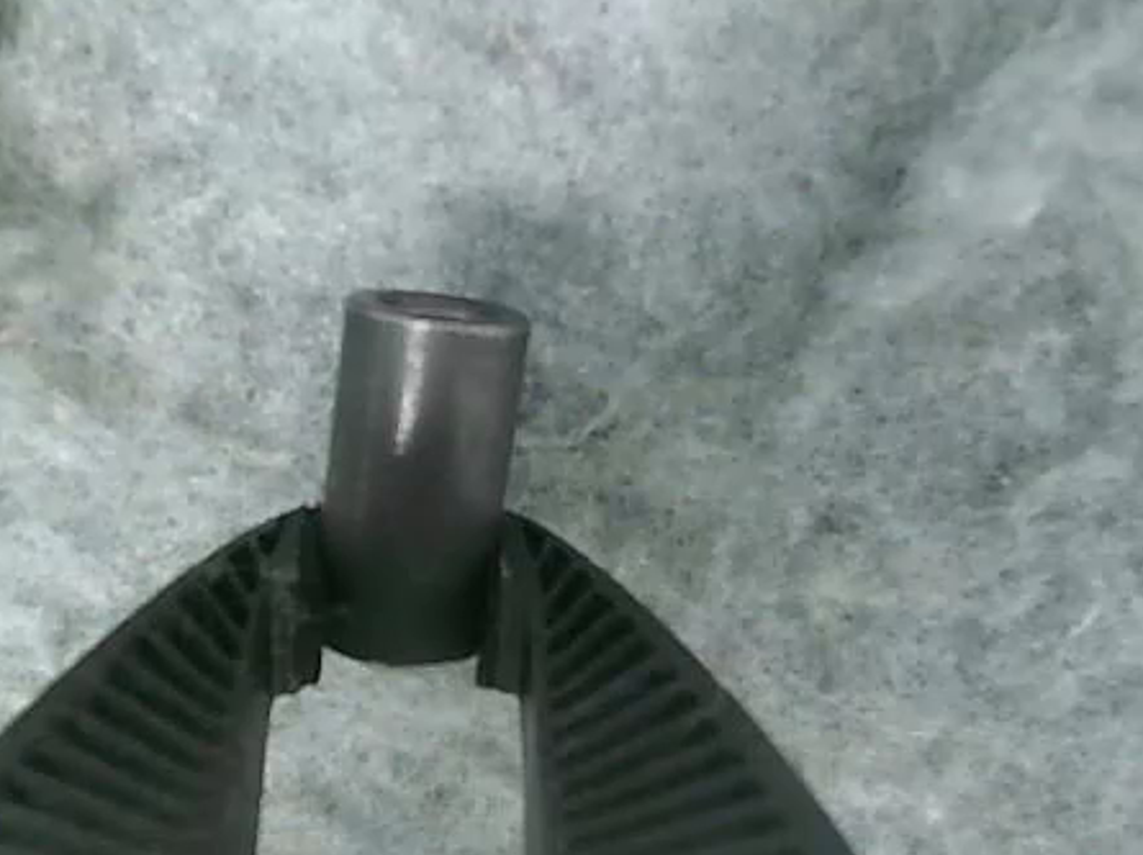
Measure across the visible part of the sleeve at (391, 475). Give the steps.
True size ≈ 1.8 cm
Edge pixels: (328, 468), (504, 489)
Size in the image = sqrt((504 - 328)^2 + (489 - 468)^2) = 177 px
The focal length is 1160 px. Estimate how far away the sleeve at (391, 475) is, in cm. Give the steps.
Distance from the camera = focal length * true size / size in the image = 1160 * 1.8 / 177 = 11.8 cm
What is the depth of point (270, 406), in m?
0.130
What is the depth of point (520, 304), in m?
0.128
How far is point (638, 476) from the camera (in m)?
0.132
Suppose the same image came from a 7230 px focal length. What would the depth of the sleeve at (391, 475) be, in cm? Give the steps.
Distance from the camera = focal length * true size / size in the image = 7230 * 1.8 / 177 = 73.5 cm
